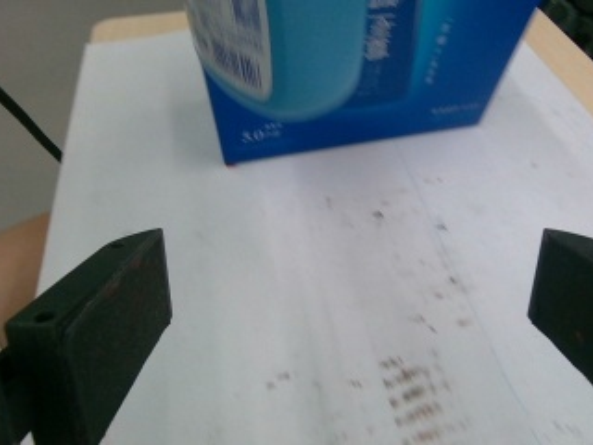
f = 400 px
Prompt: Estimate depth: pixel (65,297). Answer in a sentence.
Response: Looking through the camera, pixel (65,297) is about 6.6 cm away.

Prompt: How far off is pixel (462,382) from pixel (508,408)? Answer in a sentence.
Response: The straight-line distance between pixel (508,408) and pixel (462,382) is 3.0 cm.

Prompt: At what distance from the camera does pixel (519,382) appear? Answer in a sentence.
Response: Pixel (519,382) sits 24.9 cm from the camera.

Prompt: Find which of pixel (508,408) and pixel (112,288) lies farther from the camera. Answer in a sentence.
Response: Of the pair pixel (508,408) and pixel (112,288), the one farther out is pixel (508,408).

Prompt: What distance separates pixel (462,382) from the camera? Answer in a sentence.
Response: The depth of pixel (462,382) is 25.0 cm.

